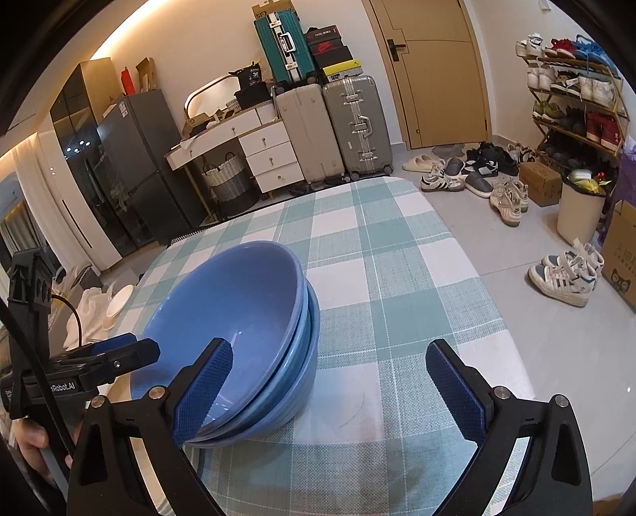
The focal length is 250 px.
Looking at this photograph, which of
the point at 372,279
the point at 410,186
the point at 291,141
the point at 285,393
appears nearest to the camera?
the point at 285,393

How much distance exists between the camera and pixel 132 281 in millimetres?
1858

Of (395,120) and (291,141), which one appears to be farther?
(395,120)

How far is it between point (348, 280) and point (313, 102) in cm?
165.2

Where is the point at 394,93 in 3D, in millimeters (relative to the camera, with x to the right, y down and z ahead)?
(622, -1723, 1775)

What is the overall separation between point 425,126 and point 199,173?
2270 millimetres

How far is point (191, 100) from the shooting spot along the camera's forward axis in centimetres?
156.9

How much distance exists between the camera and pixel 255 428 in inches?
4.68

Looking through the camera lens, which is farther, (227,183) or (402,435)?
(227,183)

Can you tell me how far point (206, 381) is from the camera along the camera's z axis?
3.27 inches

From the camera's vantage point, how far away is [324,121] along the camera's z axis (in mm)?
1515

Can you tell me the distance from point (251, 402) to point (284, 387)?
0.072 ft

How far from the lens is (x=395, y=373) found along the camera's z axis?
0.213 metres

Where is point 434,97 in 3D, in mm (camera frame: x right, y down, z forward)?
(1041, -1758, 1765)

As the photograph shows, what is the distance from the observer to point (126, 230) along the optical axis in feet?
7.016

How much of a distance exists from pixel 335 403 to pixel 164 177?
230.4cm

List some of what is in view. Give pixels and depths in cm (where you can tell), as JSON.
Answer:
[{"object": "blue bowls", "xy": [238, 318], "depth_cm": 24.5}, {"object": "white plate", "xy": [119, 301]}]

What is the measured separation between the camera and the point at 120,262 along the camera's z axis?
2.420m
